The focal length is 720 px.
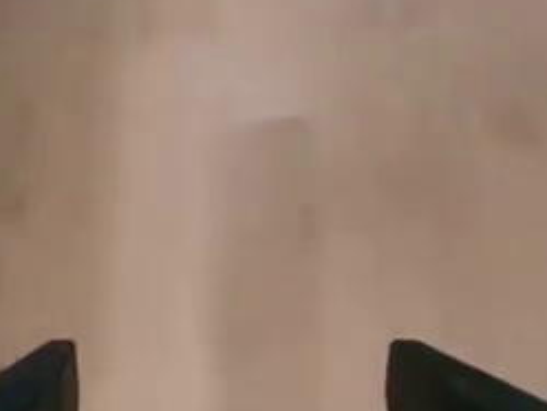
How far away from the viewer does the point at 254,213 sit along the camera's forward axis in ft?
1.07

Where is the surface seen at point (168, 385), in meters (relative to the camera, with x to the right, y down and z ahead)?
(-0.045, 0.077, 0.298)

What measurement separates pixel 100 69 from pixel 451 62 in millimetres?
171

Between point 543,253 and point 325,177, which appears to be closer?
point 543,253

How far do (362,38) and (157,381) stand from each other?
187 mm

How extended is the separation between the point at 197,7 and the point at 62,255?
0.480ft

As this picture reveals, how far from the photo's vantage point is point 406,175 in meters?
0.33

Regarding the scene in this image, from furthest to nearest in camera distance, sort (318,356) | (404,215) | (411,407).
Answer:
(404,215) → (318,356) → (411,407)

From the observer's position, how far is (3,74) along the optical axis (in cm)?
37.3

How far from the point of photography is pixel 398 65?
348mm

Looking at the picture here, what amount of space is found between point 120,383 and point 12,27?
8.26 inches

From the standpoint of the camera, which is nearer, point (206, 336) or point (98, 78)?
point (206, 336)

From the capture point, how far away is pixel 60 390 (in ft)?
0.29

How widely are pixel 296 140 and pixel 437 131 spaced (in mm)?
62

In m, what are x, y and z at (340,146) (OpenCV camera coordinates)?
(0.029, -0.026, 0.335)

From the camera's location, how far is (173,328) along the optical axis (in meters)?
0.31

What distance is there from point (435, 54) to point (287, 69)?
0.221 feet

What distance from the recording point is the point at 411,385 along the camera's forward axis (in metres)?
0.10

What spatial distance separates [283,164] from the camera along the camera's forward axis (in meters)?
0.33

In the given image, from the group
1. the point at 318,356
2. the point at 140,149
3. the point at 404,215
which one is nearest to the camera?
the point at 318,356

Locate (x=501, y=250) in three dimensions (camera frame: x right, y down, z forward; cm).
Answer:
(9.2, 1.9, 30.9)

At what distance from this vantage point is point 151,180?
33.8 centimetres

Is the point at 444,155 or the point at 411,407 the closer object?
the point at 411,407
